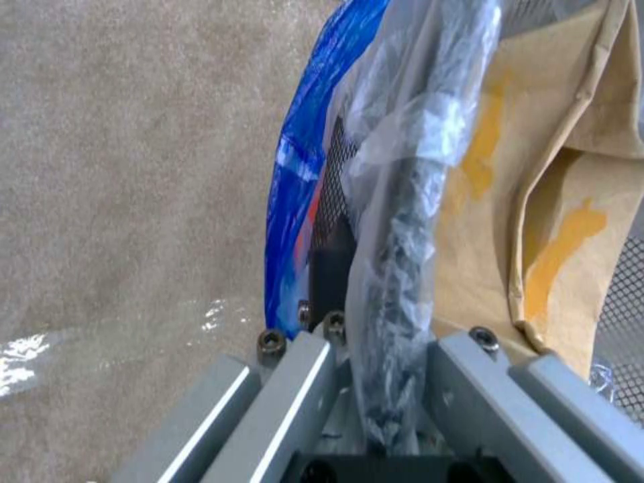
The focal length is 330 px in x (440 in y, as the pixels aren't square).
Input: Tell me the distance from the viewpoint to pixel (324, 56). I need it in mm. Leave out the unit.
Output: 174
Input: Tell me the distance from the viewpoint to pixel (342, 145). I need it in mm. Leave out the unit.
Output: 156
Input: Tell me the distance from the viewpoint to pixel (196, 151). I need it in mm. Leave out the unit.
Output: 440
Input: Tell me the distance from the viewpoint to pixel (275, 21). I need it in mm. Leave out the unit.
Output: 493
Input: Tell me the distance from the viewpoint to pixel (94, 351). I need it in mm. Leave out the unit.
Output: 382
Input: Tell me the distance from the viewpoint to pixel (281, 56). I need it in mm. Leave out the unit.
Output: 493
